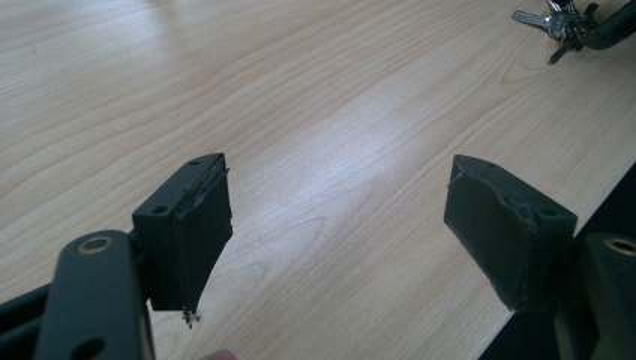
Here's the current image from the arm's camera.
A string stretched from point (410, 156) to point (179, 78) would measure 0.159 metres.
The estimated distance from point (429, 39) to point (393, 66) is 0.048 metres.
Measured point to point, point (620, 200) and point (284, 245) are 0.214 metres apart.
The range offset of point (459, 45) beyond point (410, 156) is 0.055 metres.
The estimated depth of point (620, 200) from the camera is 0.205 metres.
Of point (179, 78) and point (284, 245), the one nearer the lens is point (284, 245).
